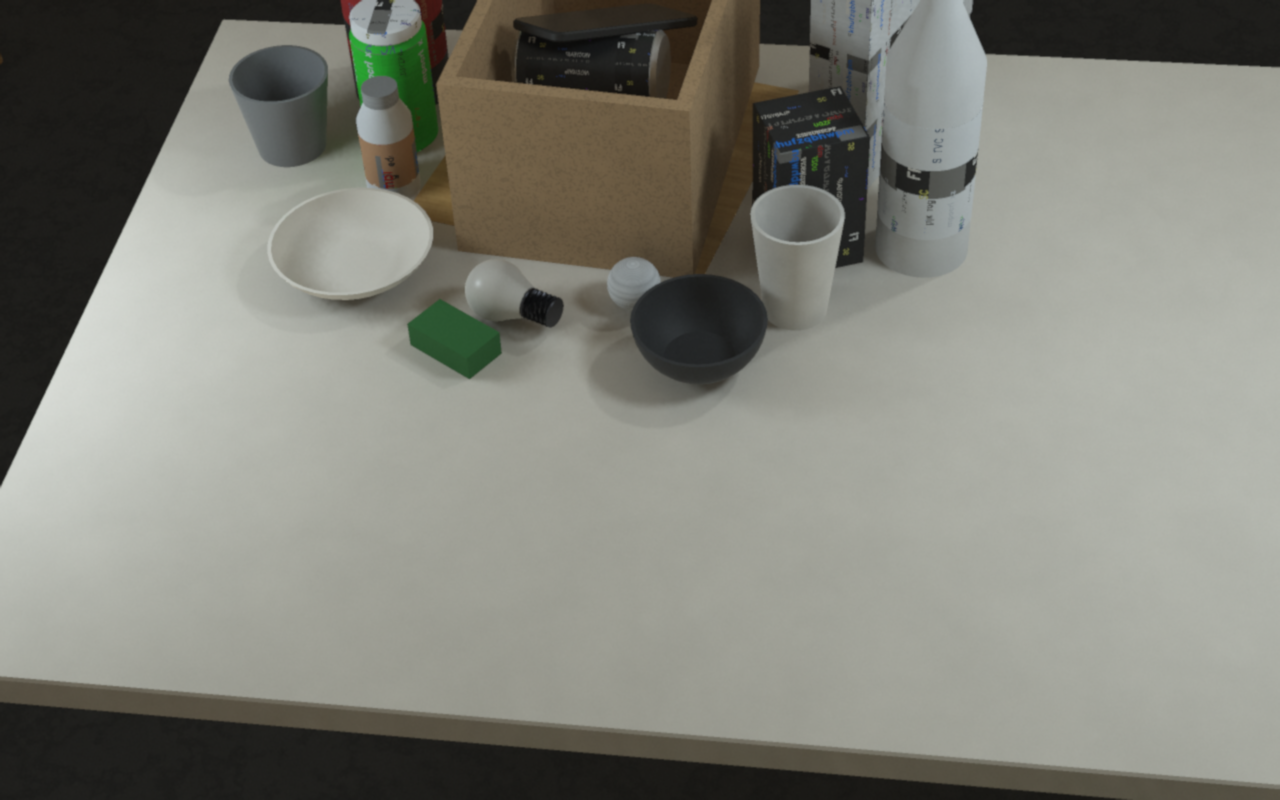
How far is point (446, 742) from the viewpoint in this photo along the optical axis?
2.185 m

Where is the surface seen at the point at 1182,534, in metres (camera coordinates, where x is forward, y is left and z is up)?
(1.447, -0.386, -0.096)

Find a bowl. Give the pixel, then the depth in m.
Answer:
(350, 243), 1.700 m

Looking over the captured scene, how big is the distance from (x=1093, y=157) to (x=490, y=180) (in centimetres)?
52.6

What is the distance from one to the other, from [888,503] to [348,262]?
506 millimetres

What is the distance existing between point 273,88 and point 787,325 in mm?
525

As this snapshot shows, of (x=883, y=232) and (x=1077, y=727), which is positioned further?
(x=883, y=232)

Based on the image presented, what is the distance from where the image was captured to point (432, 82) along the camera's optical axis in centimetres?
176.9

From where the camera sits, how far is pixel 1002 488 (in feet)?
4.869

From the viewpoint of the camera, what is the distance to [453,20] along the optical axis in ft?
10.344

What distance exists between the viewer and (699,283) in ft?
5.249

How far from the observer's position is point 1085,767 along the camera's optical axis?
4.297 ft

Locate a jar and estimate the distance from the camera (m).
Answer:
(396,56), 1.709 m

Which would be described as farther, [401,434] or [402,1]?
[402,1]

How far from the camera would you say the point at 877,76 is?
1657mm

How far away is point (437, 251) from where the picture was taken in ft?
5.562

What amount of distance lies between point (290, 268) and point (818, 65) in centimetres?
46.3

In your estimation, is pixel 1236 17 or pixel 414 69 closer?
pixel 414 69

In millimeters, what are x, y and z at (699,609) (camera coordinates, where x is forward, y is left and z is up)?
(1414, -41, -146)
